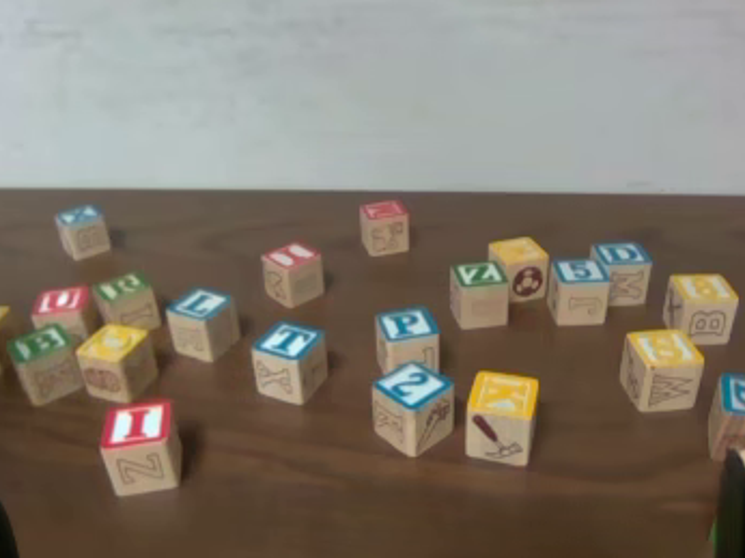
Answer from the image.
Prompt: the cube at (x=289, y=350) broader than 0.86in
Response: Yes.

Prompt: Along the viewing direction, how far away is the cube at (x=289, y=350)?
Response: Approx. 14.6in.

